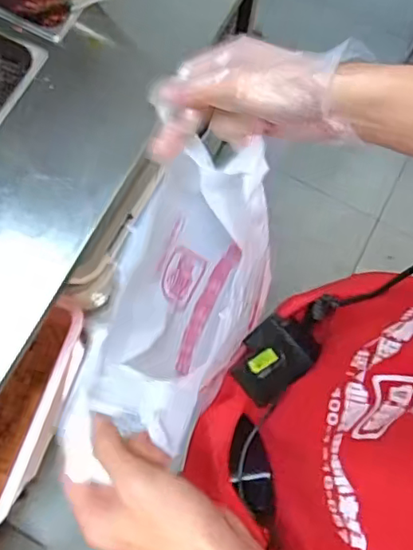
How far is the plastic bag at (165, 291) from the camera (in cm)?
55.6
